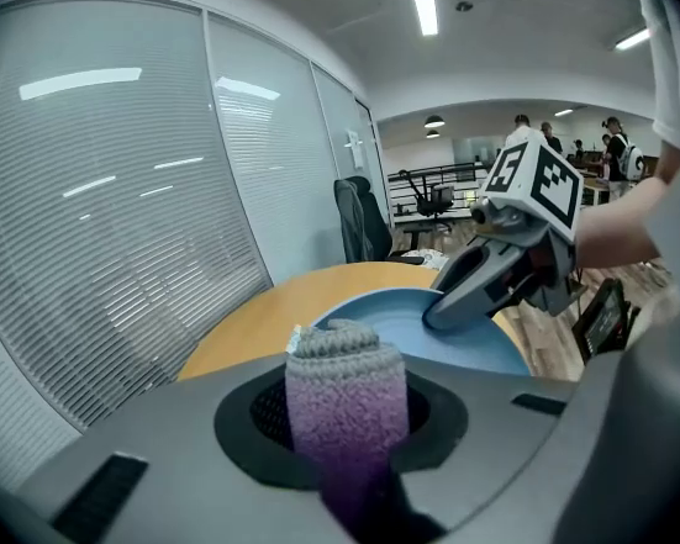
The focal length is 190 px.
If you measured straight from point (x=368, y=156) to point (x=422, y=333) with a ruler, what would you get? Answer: 2.998m.
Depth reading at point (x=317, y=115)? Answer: 1.287m.
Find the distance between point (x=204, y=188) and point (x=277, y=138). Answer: 0.589m.
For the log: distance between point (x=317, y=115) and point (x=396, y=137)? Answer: 3.932m.
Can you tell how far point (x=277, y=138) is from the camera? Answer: 0.937m.
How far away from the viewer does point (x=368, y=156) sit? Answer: 2.517m.
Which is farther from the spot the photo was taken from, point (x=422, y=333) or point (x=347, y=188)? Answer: Point (x=347, y=188).
